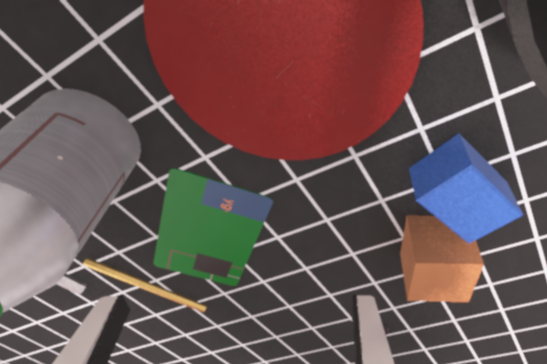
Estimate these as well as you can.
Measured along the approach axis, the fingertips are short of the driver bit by 8 cm.
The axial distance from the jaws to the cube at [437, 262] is 5 cm.
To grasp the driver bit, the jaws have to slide left.
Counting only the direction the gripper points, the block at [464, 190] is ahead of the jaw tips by 5 cm.
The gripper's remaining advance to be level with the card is 8 cm.
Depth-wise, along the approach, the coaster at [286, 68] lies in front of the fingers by 7 cm.
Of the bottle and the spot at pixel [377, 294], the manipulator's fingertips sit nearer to the bottle.
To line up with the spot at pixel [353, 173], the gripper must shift right.
